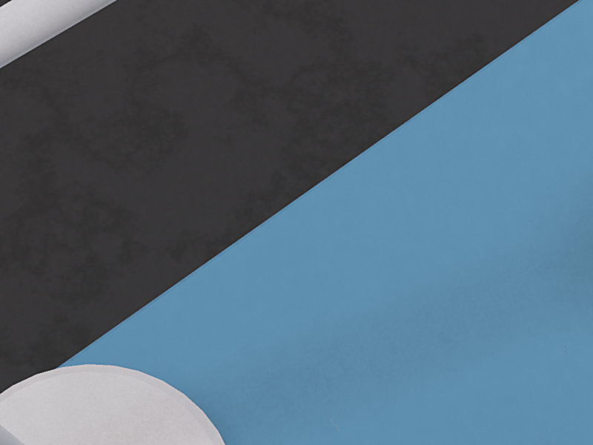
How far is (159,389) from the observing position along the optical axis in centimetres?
76.8

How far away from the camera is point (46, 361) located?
1.69m

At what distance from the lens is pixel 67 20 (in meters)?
0.42

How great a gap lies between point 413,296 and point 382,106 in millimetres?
1004

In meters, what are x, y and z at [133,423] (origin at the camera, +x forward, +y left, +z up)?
(0.762, 0.066, -0.082)

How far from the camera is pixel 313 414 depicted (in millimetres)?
782

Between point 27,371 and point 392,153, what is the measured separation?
0.91 m

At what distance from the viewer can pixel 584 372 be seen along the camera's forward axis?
789 mm

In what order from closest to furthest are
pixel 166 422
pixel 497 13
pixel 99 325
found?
pixel 166 422, pixel 99 325, pixel 497 13

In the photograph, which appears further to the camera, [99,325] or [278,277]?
[99,325]

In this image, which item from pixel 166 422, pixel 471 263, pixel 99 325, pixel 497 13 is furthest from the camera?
pixel 497 13

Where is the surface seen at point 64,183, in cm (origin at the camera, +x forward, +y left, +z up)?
(176.4, 21.9, 3.7)

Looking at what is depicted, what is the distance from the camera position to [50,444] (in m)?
0.76

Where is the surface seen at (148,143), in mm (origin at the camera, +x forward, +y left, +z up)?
(1782, 141, 75)

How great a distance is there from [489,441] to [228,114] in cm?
104.7

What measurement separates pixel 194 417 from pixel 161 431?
0.047 ft

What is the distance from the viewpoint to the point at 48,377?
0.77m

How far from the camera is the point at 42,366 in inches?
66.42

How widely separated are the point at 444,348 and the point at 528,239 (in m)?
0.06

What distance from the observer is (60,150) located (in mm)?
1779

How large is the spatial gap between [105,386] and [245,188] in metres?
1.00

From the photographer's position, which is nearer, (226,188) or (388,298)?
(388,298)
